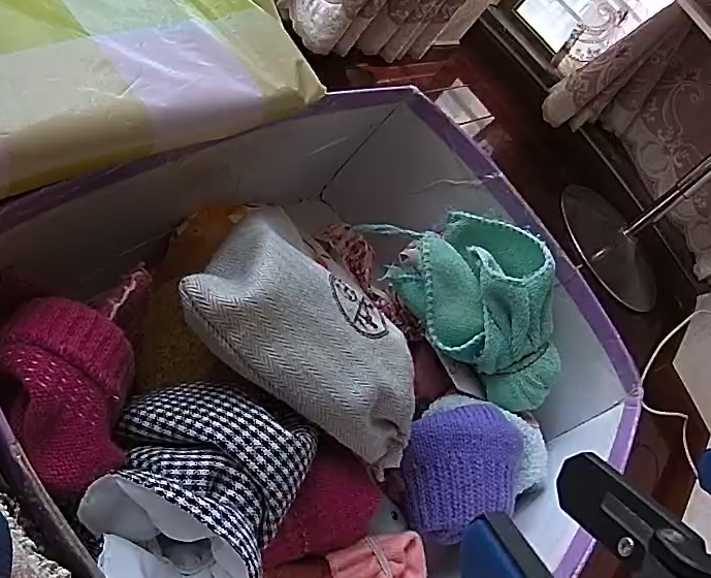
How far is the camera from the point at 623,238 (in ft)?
5.91

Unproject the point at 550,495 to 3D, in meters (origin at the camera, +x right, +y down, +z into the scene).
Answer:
(0.117, 0.116, 0.345)

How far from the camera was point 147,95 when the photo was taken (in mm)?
213

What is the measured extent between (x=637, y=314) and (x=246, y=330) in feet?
5.53

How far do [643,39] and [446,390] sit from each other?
65.70 inches

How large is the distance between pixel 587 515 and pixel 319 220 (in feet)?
1.02

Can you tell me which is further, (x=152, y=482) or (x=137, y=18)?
(x=137, y=18)

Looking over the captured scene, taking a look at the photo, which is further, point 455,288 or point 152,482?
point 455,288

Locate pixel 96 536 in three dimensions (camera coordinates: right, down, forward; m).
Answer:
(-0.084, 0.083, 0.188)

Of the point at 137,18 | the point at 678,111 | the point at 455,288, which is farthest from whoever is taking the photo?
the point at 678,111

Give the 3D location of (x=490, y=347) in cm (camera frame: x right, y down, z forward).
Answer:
(7.7, 3.2, 35.5)

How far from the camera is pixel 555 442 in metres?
0.41

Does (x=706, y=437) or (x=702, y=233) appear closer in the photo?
(x=706, y=437)

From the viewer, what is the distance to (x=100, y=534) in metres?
0.19

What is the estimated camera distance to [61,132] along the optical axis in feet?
0.61

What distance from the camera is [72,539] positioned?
5.82 inches

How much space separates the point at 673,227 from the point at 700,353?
0.52 metres

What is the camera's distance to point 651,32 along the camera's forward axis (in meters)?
1.59

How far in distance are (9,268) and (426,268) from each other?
0.736 feet

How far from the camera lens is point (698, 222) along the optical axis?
185.0 cm

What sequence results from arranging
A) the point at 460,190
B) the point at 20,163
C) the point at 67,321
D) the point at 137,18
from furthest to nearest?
1. the point at 460,190
2. the point at 137,18
3. the point at 67,321
4. the point at 20,163

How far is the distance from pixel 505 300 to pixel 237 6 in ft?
0.68

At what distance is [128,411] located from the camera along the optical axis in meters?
0.23
